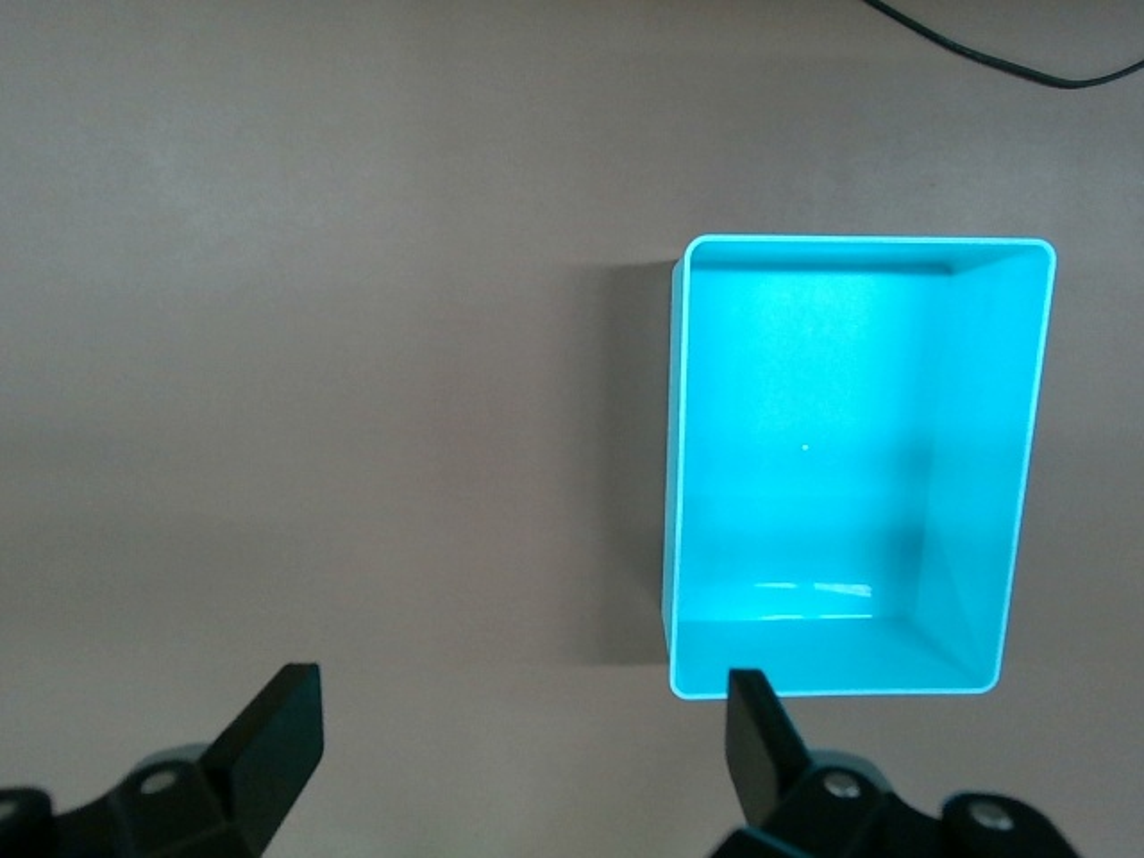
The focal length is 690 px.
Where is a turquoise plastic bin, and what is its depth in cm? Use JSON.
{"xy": [855, 376], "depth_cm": 54.9}
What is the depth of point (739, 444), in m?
0.557
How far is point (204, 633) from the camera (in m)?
0.574
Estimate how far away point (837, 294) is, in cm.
53.5
